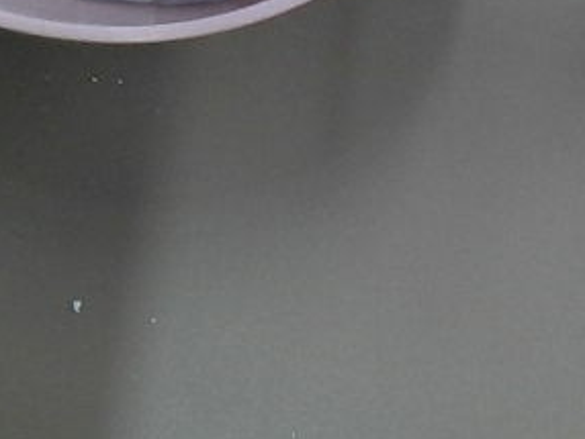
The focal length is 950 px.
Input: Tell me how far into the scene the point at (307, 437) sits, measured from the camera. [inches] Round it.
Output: 13 inches
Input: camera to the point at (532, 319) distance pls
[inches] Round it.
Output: 12 inches
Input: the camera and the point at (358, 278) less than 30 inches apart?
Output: yes
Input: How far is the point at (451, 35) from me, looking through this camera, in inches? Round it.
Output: 12 inches
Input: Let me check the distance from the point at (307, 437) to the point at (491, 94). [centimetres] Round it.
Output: 13 centimetres
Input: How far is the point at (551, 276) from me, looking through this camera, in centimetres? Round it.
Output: 31 centimetres
